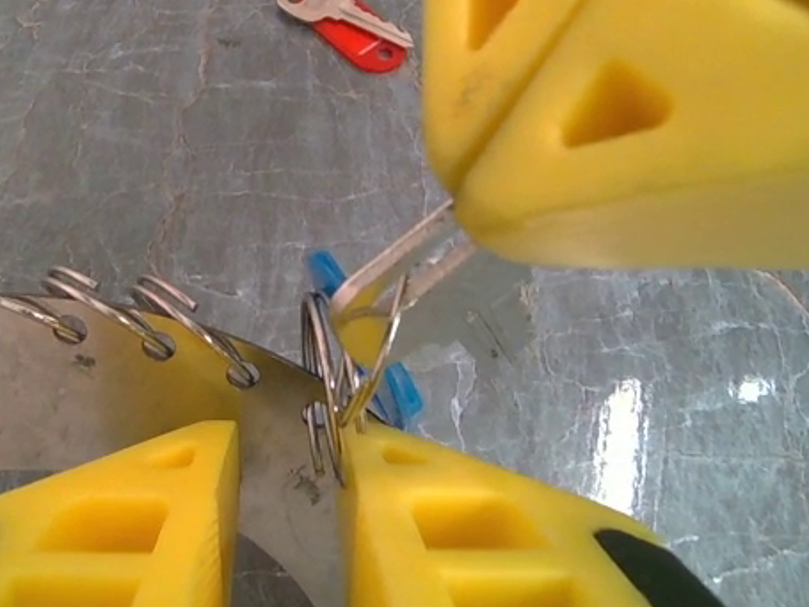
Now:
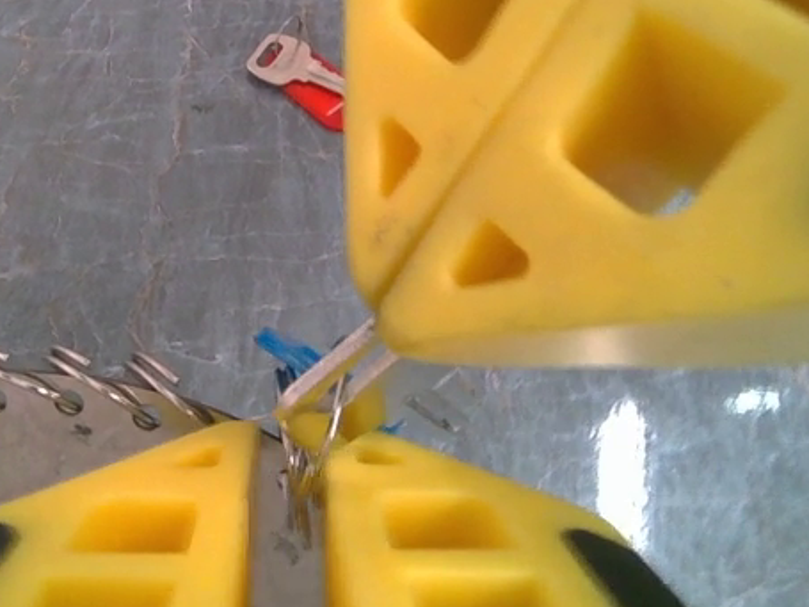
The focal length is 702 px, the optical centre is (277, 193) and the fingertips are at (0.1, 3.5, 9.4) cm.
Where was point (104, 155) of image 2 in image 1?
[126, 86]
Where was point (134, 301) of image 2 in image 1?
[154, 232]
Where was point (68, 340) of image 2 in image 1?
[84, 268]
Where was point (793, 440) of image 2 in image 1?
out of view
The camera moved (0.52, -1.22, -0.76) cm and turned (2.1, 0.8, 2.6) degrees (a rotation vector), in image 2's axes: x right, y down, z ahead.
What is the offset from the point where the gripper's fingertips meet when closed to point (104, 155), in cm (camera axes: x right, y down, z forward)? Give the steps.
Match in image 1: (126, 86)
Lens distortion: small
Corrected for the turn = (126, 86) rotated by (-2.1, -0.8, -2.6) degrees = (112, 119)
Disparity in y = 119 − 155 = -36 px
Pixels from centre = 119 − 193 = -74 px
Depth = (focal length × move down − pixels from centre × move ahead) / disparity = (702 × (-1.22) − (-74) × (-0.76)) / (-36) = (-856.44 − 56.24) / (-36) = -912.68 / (-36) = 25.4 cm
Right of the camera = (x − centre x) × depth / focal length = (104 − 277) × 25.4 / 702 = -6.3 cm
Down from the camera = (y − centre y) × depth / focal length = (155 − 193) × 25.4 / 702 = -1.4 cm
From the fingertips = (right, down, depth) − fingertips = (-6.3, -1.4, 25.4) − (0.1, 3.5, 9.4) = (-6.4, -4.9, 16.0) cm
Would closing now pinch that exact spot? no
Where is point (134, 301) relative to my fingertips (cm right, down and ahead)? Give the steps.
Match in image 1: (154, 232)
Lens distortion: small
Corrected for the turn = (154, 232) rotated by (-2.1, -0.8, -2.6) degrees = (146, 264)
Disparity in y = 264 − 301 = -37 px
Pixels from centre = 264 − 193 = 71 px
Depth = (focal length × move down − pixels from centre × move ahead) / disparity = (702 × (-1.22) − 71 × (-0.76)) / (-37) = (-856.44 − (-53.96)) / (-37) = -802.48 / (-37) = 21.7 cm
Right of the camera = (x − centre x) × depth / focal length = (134 − 277) × 21.7 / 702 = -4.4 cm
Down from the camera = (y − centre y) × depth / focal length = (301 − 193) × 21.7 / 702 = 3.3 cm
From the fingertips = (right, down, depth) − fingertips = (-4.4, 3.3, 21.7) − (0.1, 3.5, 9.4) = (-4.5, -0.2, 12.3) cm
Would closing now pinch that exact spot? no
